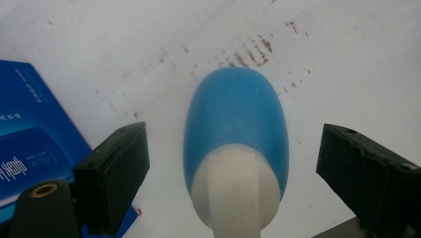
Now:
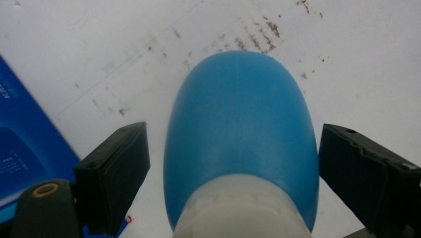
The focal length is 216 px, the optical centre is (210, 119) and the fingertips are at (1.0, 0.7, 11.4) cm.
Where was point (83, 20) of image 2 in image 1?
[105, 36]
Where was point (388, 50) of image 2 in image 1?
[364, 63]
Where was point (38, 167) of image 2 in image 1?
[64, 161]
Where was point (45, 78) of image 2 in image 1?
[69, 86]
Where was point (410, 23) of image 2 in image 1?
[380, 41]
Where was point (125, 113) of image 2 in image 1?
[139, 116]
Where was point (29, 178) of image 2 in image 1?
[58, 170]
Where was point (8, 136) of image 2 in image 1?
[41, 134]
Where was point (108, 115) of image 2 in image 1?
[124, 118]
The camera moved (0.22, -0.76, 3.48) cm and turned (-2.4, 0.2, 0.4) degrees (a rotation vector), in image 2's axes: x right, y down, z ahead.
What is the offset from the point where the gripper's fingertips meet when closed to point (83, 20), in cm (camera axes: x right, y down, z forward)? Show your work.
Match in image 1: (105, 36)
Lens distortion: small
With the camera's turn undone = (105, 36) rotated by (2.4, -0.2, -0.4) degrees = (102, 26)
Shift in x = 102 - 83 = 19 px
Pixels from centre = 102 - 210 = -108 px
Depth = (focal length · move right - pixels from centre · move ahead) / shift = (216 · 0.22 - (-108) · 3.48) / 19 = (47.52 - (-375.84)) / 19 = 423.36 / 19 = 22.3 cm
Right of the camera = (x - centre x) · depth / focal length = (83 - 210) · 22.3 / 216 = -13.1 cm
Down from the camera = (y - centre y) · depth / focal length = (20 - 119) · 22.3 / 216 = -10.2 cm
Offset = (right, down, depth) - fingertips = (-13.1, -10.2, 22.3) - (1.0, 0.7, 11.4) = (-14.1, -10.9, 10.9) cm
Between the fingers? no
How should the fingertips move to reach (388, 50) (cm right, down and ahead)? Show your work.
Match in image 1: (364, 63)
Lens distortion: small
With the camera's turn undone = (364, 63) rotated by (2.4, -0.2, -0.4) degrees = (364, 52)
Shift in x = 364 - 388 = -24 px
Pixels from centre = 364 - 210 = 154 px
Depth = (focal length · move right - pixels from centre · move ahead) / shift = (216 · 0.22 - 154 · 3.48) / (-24) = (47.52 - 535.92) / (-24) = -488.4 / (-24) = 20.3 cm
Right of the camera ≈ 16.9 cm
Down from the camera ≈ -6.6 cm
Offset = (right, down, depth) - fingertips = (16.9, -6.6, 20.3) - (1.0, 0.7, 11.4) = (15.9, -7.3, 8.9) cm
Between the fingers? no
